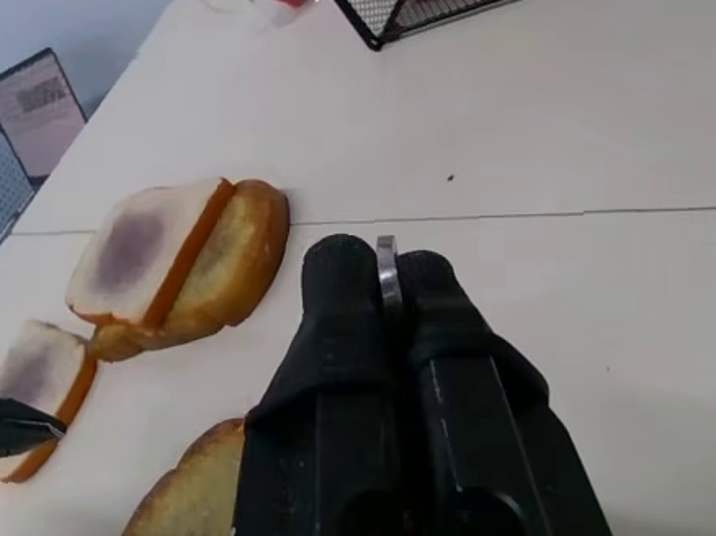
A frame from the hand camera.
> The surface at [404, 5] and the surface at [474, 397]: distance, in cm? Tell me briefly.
Roughly 45 cm.
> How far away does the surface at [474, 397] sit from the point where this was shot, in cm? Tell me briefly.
Somewhere near 7 cm.
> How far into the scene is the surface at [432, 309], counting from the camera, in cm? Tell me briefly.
It's about 8 cm away.
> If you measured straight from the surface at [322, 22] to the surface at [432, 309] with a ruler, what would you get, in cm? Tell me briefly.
Best guess: 51 cm.
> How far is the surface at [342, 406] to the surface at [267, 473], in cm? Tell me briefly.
Close to 1 cm.
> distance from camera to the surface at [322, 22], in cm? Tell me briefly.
Somewhere near 54 cm.
